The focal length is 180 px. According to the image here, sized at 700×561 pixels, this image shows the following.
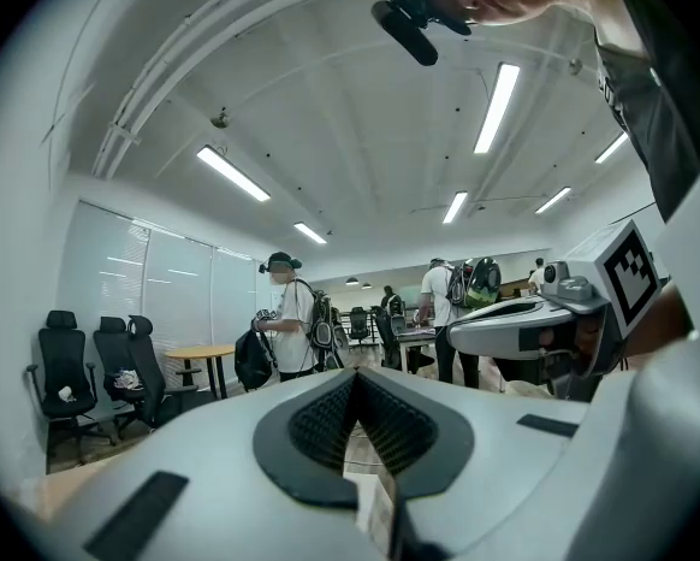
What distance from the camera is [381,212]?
446.3cm

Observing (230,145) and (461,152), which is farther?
(461,152)

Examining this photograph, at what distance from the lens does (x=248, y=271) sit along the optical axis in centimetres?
325.8

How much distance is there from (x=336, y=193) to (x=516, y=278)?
19.440 ft

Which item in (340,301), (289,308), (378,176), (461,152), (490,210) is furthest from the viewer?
(340,301)

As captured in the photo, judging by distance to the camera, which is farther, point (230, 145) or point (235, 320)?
point (235, 320)

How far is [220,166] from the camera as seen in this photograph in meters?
1.59

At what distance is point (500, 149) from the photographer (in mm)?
2091

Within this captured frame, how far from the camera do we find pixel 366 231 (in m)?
4.95

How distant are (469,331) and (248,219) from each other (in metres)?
4.06

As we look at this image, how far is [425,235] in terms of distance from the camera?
15.202 ft

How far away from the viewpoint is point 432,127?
2.06 m

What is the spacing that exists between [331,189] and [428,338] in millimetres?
3254

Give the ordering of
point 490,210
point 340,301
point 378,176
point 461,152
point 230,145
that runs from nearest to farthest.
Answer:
point 230,145 < point 461,152 < point 378,176 < point 490,210 < point 340,301

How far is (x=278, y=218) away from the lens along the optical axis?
3930 millimetres

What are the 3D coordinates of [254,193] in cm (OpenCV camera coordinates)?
(-128.8, -117.8, 216.7)

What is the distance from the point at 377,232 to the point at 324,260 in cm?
166.5

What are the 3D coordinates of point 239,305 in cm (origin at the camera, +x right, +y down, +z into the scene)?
(-197.3, 44.2, 297.8)

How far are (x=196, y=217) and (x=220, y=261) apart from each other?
31.99 inches

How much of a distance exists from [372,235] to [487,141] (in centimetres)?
360.4

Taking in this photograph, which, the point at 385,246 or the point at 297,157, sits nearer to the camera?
the point at 297,157

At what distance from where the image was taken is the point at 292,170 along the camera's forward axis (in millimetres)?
2858

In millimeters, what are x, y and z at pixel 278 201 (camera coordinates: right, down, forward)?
(-1418, -1565, 3328)
